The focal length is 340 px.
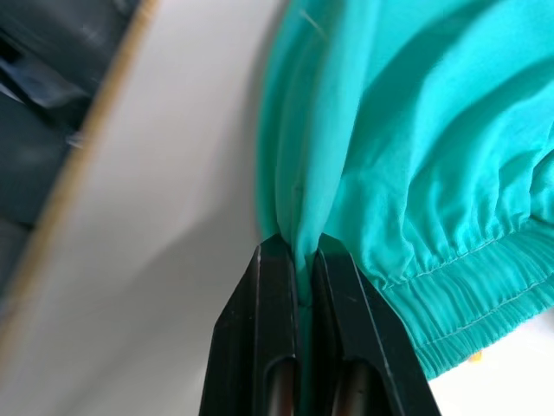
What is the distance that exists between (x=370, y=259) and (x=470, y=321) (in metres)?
0.042

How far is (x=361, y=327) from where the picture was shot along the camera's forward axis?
0.062 meters

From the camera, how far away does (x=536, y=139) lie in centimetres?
12.3

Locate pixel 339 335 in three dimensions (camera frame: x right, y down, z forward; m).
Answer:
(0.011, 0.023, 0.060)

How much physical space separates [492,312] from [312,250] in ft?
0.258

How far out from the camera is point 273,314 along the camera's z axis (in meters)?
0.063

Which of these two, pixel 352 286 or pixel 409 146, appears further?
pixel 409 146

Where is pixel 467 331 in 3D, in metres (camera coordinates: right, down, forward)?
(0.063, 0.041, 0.110)

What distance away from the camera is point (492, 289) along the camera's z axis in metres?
0.115

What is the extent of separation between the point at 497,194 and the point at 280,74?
0.088 m

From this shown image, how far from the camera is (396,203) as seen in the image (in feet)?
0.342

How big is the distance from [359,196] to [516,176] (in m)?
0.068

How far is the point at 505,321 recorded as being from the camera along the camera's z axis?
0.366 feet

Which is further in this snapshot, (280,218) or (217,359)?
(280,218)

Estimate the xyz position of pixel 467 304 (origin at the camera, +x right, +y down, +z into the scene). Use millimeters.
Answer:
(64, 33, 112)

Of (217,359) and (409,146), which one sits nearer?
(217,359)

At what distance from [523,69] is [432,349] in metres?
0.106

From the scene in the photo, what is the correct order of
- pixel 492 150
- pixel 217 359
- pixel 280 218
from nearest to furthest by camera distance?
pixel 217 359
pixel 280 218
pixel 492 150

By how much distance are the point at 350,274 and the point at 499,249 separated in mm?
86

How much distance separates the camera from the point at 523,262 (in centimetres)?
12.2

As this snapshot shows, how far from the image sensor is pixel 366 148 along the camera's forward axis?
0.333ft

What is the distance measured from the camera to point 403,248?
0.105 meters

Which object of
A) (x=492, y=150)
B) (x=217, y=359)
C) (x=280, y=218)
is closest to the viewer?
(x=217, y=359)
